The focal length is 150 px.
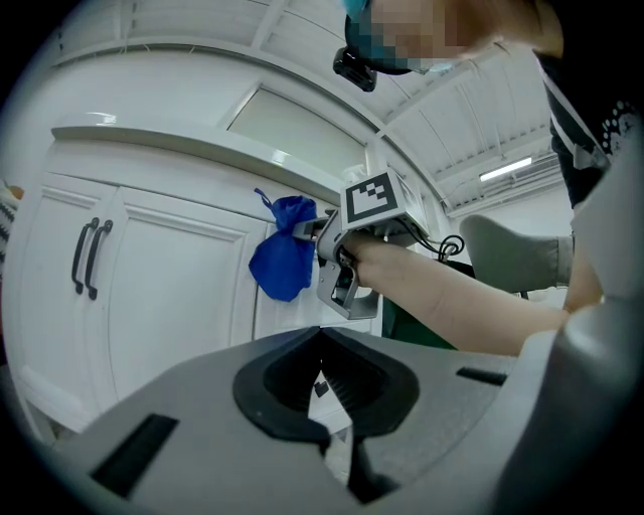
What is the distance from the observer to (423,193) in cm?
281.2

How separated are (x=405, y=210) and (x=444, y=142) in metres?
3.27

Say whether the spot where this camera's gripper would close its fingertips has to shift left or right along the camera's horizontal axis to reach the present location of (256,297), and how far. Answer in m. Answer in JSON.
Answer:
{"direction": "left", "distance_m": 0.114}

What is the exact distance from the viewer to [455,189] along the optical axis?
106.10 inches

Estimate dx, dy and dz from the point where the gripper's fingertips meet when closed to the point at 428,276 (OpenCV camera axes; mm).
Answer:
(88, -34, 7)

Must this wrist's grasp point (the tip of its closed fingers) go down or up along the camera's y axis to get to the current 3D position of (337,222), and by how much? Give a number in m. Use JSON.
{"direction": "up", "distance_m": 0.087}

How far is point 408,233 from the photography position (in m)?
0.15

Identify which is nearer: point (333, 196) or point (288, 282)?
point (288, 282)

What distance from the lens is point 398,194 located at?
0.12 metres

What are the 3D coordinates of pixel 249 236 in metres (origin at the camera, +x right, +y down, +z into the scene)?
(-0.121, -0.030, 0.245)

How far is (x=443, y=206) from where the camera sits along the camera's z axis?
3.33 m

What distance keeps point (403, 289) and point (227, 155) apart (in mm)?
334

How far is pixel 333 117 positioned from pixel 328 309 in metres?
2.21

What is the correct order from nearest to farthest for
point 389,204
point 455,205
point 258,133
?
point 389,204
point 258,133
point 455,205

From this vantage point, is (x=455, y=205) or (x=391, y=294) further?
(x=455, y=205)

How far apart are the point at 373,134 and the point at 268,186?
93.64 inches

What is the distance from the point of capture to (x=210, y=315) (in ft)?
0.63

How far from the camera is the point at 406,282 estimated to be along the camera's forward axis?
0.13 m

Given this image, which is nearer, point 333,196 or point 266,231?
point 266,231

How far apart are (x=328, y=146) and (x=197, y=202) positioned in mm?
1657

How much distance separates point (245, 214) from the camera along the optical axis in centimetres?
24.9

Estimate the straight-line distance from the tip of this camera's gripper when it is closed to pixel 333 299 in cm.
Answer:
5.3

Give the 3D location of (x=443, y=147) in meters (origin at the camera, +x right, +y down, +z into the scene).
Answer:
(2.194, -1.903, 1.905)

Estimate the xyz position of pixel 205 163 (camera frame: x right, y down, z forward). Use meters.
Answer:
(-0.212, -0.169, 0.217)

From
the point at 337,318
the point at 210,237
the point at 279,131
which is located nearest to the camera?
the point at 210,237

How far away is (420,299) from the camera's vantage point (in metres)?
0.12

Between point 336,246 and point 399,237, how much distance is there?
3.10 inches
